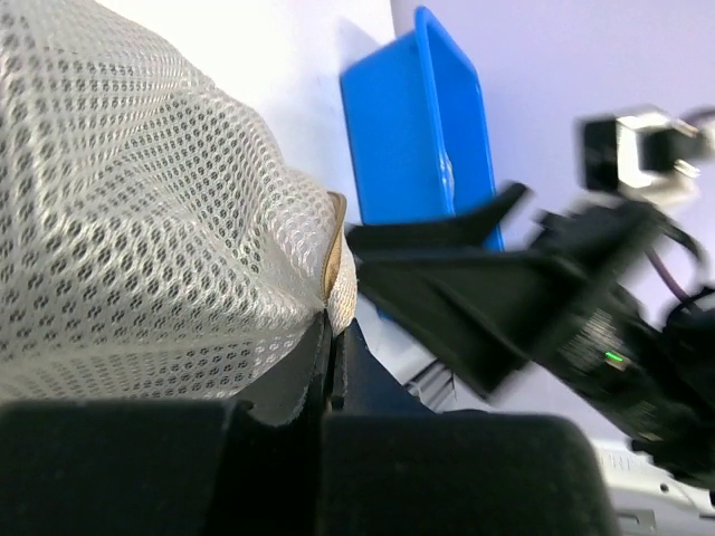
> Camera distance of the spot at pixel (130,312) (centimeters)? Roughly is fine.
I'd say 13 centimetres.
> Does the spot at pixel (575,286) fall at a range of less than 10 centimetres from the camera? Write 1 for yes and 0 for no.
0
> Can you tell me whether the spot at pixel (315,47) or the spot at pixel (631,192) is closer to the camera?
The spot at pixel (631,192) is closer.
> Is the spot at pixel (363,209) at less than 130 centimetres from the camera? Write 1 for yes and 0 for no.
1
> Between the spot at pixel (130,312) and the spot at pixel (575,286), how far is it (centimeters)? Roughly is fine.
About 16 centimetres.
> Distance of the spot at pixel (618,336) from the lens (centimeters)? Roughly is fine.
The camera is 22 centimetres from the spot at pixel (618,336).
